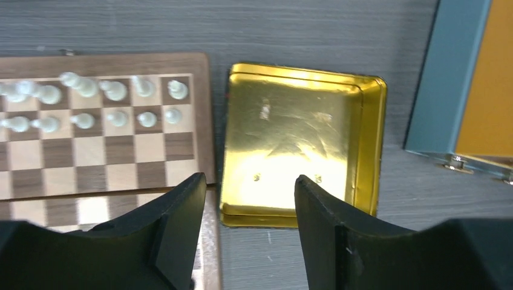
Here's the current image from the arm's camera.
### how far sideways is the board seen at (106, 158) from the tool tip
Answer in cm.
left by 15.0 cm

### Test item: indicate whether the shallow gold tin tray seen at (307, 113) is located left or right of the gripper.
right

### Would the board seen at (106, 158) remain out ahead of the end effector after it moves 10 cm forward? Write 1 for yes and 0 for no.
0

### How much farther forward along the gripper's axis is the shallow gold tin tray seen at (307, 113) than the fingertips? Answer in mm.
155 mm

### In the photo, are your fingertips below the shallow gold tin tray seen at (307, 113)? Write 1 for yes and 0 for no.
1

